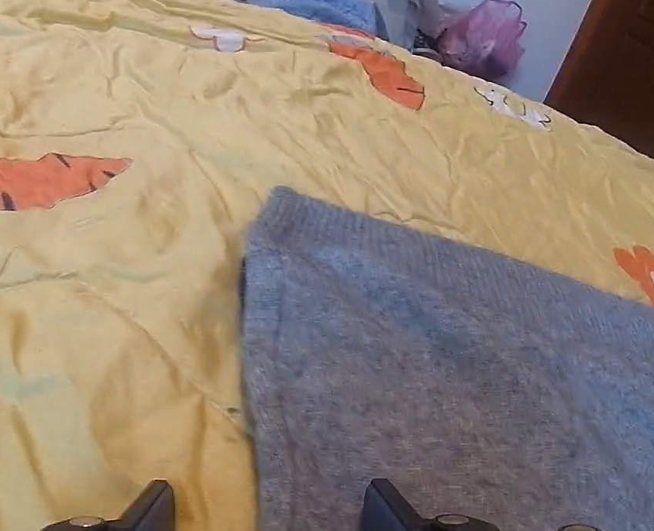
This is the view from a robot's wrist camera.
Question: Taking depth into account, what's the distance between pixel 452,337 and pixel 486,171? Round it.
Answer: Best guess: 25 centimetres.

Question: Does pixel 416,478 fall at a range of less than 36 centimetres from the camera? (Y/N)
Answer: Y

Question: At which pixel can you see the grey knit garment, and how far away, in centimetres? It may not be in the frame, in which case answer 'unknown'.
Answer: 525,397, 21 centimetres

